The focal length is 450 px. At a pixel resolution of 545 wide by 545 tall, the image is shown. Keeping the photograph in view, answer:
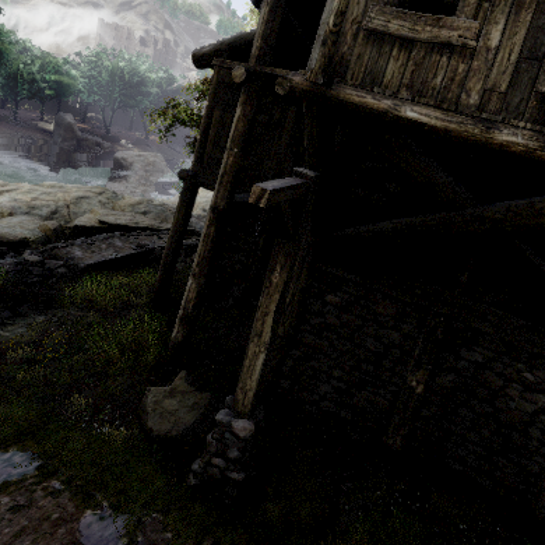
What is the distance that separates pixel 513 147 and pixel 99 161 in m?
55.8

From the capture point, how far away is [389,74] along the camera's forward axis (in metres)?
5.01

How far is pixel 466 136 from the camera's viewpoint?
15.4ft

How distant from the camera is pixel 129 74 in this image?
5917 centimetres

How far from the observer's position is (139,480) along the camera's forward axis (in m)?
6.86

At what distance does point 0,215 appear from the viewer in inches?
903

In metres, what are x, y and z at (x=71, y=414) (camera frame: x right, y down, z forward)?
(-3.34, 2.30, 8.43)

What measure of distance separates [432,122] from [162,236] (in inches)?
741

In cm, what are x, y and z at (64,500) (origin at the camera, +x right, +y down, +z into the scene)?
(-254, 277, 639)

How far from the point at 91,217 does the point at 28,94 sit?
36.9 metres

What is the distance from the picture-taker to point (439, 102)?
4.71m

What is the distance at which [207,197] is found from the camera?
32761mm

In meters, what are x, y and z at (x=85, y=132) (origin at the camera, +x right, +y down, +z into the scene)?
(-23.51, -18.32, 57.57)

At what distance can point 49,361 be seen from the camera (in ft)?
33.3

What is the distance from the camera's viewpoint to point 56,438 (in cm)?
754
